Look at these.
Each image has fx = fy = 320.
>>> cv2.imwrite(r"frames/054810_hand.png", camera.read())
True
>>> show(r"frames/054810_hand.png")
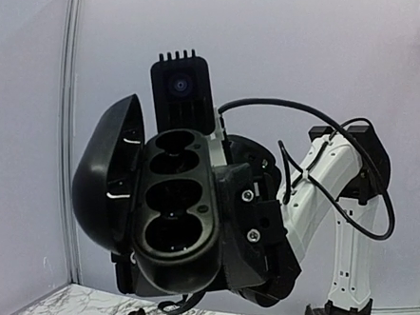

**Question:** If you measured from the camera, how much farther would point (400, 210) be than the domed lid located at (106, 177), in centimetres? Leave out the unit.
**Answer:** 56.7

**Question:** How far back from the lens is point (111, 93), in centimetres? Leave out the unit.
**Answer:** 85.8

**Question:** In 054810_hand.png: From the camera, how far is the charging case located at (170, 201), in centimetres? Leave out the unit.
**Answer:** 10.3

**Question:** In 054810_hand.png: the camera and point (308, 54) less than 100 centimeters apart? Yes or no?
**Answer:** Yes.

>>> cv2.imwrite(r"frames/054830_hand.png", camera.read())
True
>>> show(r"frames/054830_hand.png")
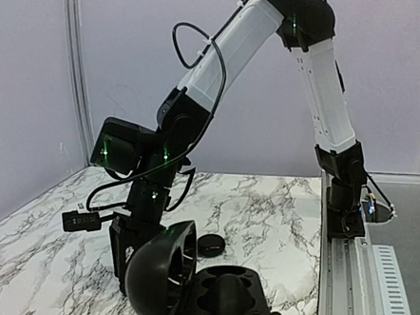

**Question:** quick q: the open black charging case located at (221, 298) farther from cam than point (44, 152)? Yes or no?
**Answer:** No.

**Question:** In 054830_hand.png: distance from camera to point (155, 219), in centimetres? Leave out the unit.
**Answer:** 44.2

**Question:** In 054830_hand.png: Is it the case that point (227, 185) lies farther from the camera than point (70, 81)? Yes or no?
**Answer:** No.

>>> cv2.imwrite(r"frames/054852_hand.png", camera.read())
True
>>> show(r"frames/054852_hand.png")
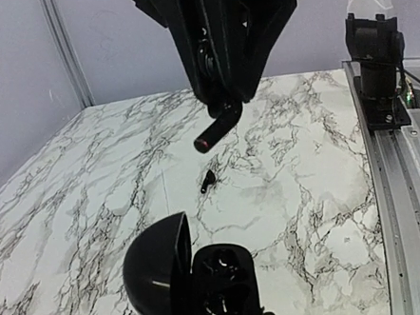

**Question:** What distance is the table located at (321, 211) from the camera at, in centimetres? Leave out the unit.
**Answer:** 32.4

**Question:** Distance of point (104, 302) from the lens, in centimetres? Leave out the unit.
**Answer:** 29.6

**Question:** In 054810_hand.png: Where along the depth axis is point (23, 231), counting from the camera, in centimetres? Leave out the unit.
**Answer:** 73.5

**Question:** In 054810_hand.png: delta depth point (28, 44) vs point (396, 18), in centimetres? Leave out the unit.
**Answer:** 11.3

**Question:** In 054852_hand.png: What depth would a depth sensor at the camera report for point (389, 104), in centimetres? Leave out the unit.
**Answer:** 44.9

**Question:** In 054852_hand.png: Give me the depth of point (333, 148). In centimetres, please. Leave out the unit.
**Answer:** 41.2

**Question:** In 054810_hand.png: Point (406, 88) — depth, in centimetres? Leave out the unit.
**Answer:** 63.1

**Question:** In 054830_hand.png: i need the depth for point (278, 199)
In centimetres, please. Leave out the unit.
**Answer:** 67.3

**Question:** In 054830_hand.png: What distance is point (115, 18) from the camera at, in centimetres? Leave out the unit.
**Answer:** 85.2

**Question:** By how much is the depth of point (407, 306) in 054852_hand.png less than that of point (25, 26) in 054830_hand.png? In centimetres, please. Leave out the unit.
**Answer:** 51.5

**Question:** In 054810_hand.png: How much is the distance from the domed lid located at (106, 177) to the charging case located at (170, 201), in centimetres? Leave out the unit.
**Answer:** 2.8

